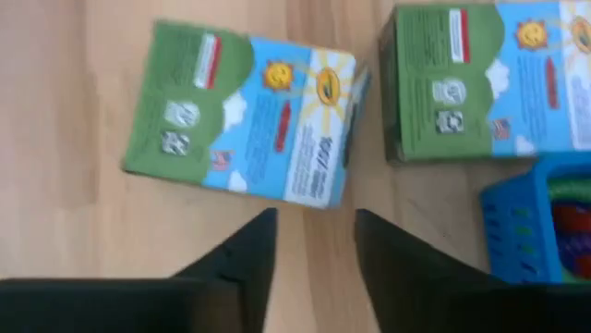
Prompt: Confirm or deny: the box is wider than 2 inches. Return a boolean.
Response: true

